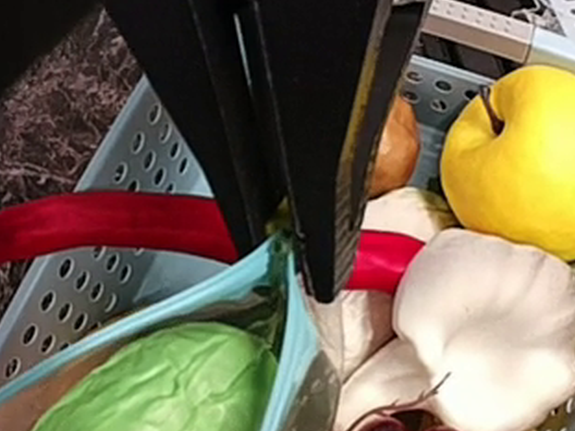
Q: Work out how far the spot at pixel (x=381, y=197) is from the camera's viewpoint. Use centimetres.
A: 26.4 centimetres.
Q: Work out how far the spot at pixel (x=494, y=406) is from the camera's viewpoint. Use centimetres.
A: 20.9 centimetres.
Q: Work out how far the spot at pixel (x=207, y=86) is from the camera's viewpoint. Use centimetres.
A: 10.4 centimetres.
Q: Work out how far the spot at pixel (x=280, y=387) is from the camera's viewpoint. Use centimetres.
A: 11.5 centimetres.
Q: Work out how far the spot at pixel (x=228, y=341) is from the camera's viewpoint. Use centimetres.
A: 12.0 centimetres.
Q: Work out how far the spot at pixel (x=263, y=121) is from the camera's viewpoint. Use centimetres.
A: 11.4 centimetres.
